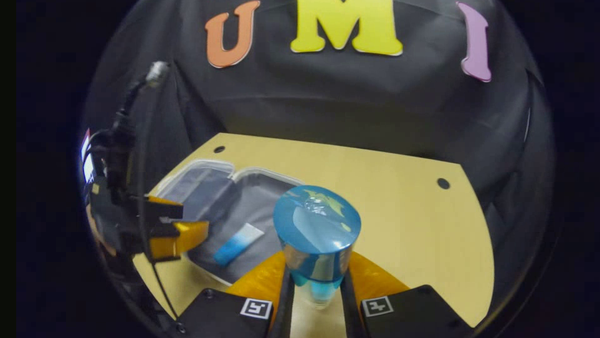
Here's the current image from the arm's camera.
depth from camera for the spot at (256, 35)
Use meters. approx. 0.585 m
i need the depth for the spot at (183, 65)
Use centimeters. approx. 78.8 cm
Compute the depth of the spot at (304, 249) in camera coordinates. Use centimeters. approx. 7.2 cm
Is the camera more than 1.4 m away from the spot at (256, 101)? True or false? false
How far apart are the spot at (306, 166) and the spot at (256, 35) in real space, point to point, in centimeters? approx. 57.2 cm
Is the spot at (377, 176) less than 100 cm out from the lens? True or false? true
